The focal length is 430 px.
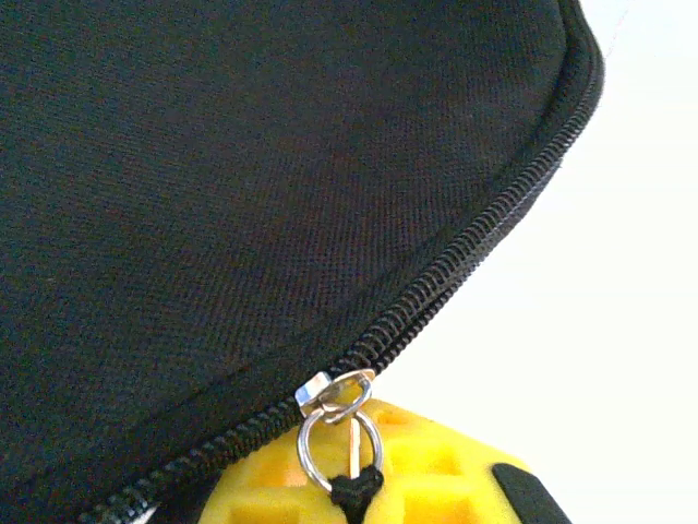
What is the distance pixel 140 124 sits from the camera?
126 mm

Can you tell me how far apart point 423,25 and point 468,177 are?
0.068 meters

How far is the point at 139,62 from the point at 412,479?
0.462 ft

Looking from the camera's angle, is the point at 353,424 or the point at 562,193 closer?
the point at 353,424

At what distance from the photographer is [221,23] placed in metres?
0.143

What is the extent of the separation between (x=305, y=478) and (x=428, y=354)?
131mm

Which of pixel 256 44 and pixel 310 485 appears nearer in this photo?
pixel 310 485

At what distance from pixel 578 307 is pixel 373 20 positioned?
7.26 inches

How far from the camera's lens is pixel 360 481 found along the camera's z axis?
0.060m

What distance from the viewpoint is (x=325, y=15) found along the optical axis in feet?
0.487

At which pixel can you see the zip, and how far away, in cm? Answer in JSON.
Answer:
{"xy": [470, 246], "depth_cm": 9.2}

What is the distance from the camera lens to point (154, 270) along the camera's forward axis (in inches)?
4.18

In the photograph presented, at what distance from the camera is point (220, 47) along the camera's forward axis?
0.459ft

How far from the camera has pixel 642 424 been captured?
0.843 ft

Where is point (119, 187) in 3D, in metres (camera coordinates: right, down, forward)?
(-0.063, -0.020, 0.117)

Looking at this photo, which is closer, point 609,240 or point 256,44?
point 256,44

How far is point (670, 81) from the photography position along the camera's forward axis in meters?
0.286

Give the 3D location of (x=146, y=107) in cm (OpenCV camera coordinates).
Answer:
(-6.1, -4.6, 12.9)
